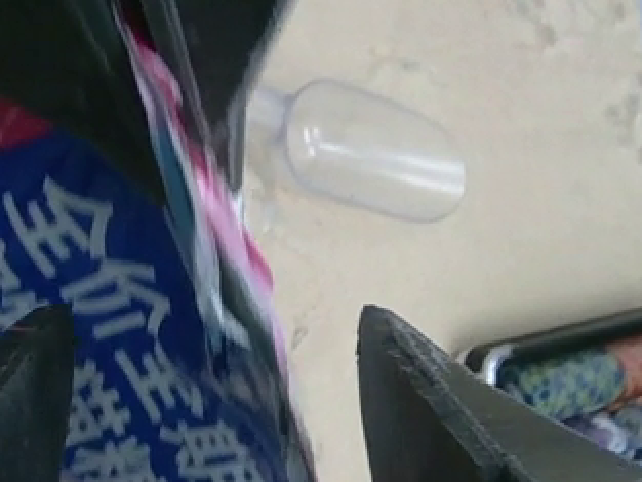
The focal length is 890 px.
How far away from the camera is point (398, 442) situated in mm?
106

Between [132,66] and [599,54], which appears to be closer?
[132,66]

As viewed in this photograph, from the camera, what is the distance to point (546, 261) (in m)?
0.619

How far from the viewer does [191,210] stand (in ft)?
0.411

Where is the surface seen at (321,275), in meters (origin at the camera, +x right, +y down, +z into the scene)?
(-0.002, 0.019, 0.502)

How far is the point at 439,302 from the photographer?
0.561 m

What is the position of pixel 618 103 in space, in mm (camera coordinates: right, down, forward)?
(209, -98, 659)

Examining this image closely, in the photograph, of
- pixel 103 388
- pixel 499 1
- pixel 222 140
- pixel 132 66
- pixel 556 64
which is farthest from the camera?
pixel 556 64

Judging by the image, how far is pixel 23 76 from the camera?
0.095m

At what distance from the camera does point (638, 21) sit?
0.669m

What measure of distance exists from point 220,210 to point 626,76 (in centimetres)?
59.3

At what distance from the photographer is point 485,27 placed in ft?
1.878

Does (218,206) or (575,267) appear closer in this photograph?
(218,206)

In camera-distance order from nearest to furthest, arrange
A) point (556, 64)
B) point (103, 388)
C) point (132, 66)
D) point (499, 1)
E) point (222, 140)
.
point (132, 66), point (222, 140), point (103, 388), point (499, 1), point (556, 64)

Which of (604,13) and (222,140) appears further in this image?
(604,13)

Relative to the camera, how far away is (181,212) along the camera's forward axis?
0.126m

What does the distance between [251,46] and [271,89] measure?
0.378 meters

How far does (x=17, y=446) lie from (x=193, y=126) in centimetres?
4.6

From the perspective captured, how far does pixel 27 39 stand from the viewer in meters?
0.089

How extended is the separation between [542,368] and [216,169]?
1.546ft

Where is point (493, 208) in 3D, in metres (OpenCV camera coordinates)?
(0.108, -0.021, 0.585)

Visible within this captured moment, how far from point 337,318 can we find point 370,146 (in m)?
0.099

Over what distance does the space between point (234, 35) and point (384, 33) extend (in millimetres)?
436
